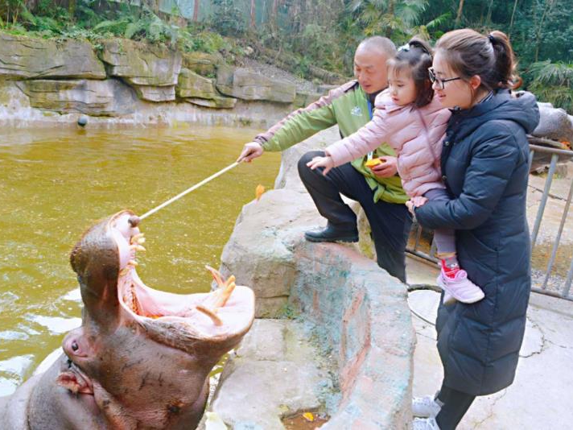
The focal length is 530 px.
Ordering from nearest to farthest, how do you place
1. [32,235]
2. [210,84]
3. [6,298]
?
[6,298] → [32,235] → [210,84]

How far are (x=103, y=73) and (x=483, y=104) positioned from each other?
1101 centimetres

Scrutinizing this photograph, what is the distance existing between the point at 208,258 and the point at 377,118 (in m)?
2.73

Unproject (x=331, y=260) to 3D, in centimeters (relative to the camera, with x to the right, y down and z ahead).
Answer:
(23, 23, 273)

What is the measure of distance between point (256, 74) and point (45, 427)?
525 inches

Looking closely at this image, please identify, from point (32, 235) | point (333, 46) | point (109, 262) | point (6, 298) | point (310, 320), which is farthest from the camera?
point (333, 46)

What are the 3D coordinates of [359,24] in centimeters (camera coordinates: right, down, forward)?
(263, -688, 1909)

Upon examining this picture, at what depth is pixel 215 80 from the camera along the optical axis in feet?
45.9

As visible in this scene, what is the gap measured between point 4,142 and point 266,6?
1281 centimetres

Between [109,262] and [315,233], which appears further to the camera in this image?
[315,233]

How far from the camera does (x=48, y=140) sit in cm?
900

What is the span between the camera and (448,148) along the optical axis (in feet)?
6.58

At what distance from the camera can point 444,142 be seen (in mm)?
2020

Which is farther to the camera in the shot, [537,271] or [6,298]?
[537,271]

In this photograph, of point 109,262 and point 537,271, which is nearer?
point 109,262

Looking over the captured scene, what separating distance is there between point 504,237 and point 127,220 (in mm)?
1299

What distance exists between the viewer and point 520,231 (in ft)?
6.24

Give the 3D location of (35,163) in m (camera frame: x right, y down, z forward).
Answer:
(-3.39, -0.70, 7.27)

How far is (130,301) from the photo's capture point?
1.85 metres

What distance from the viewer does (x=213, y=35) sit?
53.3 ft

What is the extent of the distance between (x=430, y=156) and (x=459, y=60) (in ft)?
1.51

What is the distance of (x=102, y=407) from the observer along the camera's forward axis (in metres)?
1.75

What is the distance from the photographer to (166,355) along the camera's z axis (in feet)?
5.52
